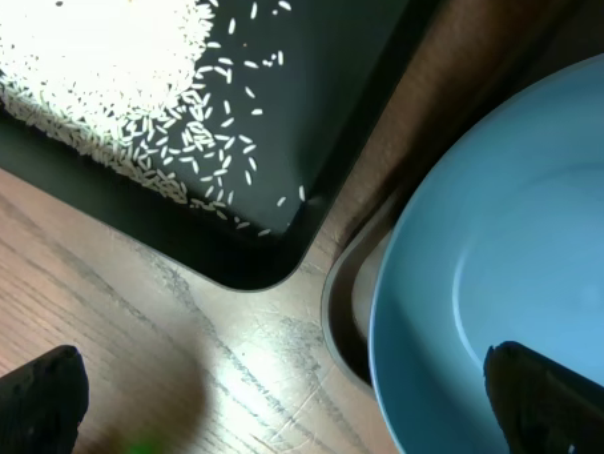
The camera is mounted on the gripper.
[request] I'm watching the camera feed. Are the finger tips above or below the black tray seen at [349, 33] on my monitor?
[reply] Below.
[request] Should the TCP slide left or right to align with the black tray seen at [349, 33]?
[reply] Right.
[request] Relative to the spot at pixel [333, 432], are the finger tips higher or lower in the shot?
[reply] Higher.
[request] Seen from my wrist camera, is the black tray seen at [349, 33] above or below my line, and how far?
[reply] 6.1 cm up.
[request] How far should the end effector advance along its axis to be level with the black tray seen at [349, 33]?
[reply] Around 12.9 cm.
